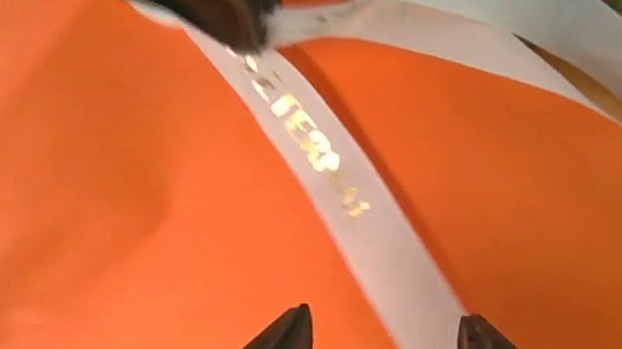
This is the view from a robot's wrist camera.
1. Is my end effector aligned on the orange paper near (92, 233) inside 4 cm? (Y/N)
N
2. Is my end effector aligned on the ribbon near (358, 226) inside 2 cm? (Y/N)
N
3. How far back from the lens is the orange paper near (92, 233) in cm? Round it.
Roughly 22 cm from the viewpoint.
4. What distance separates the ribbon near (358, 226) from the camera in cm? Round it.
22 cm, roughly.
